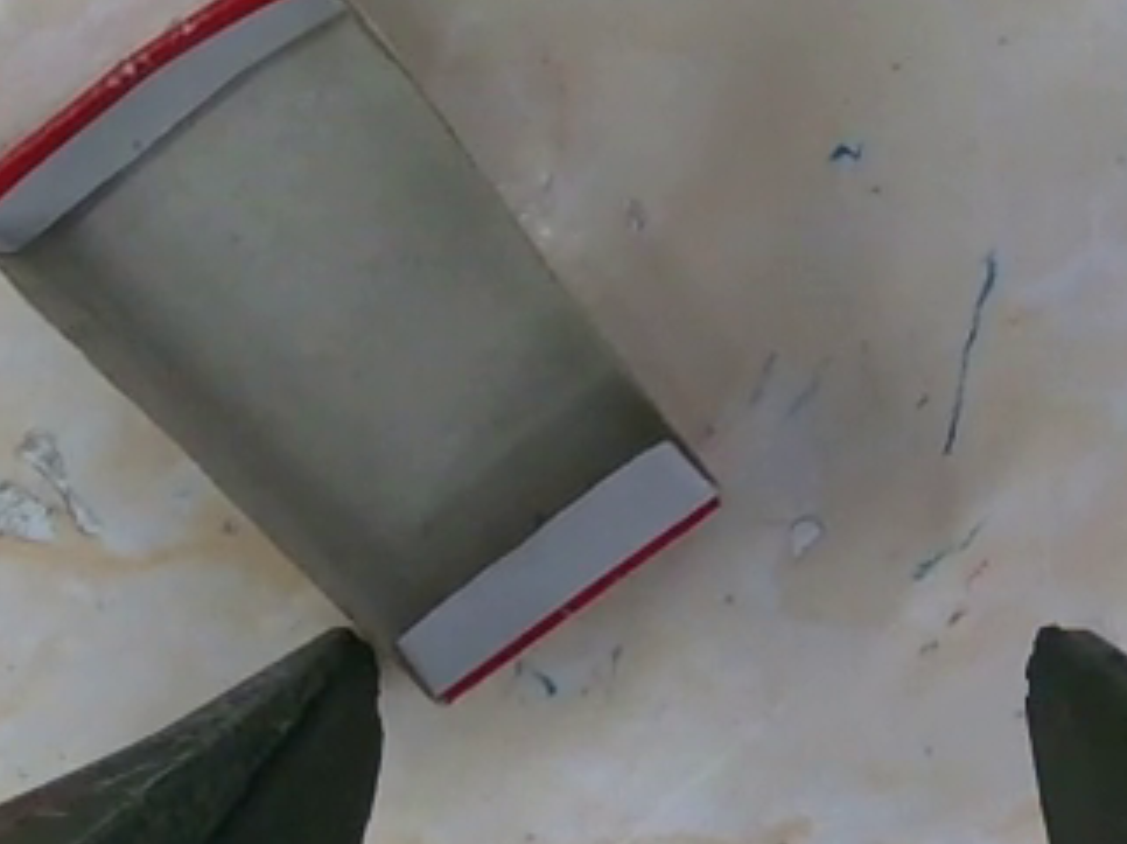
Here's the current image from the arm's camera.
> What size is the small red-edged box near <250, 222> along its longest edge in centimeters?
The estimated length of the small red-edged box near <250, 222> is 6.7 centimetres.
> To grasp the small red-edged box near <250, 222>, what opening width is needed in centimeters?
The estimated width of the small red-edged box near <250, 222> is 3.9 centimetres.
